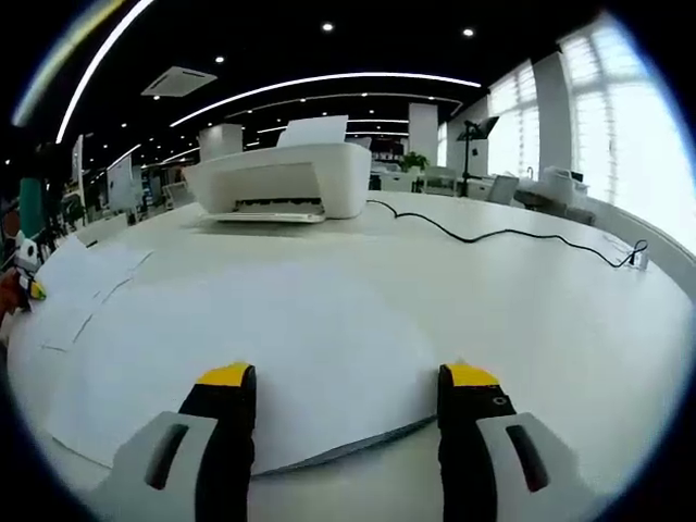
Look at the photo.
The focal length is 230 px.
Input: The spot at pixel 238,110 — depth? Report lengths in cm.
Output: 415.5
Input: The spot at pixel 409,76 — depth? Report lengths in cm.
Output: 275.9
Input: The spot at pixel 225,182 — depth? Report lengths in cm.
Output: 43.7
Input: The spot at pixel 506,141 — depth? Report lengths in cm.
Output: 254.7
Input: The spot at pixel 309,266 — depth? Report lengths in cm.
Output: 24.8
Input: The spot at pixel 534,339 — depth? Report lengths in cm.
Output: 12.4
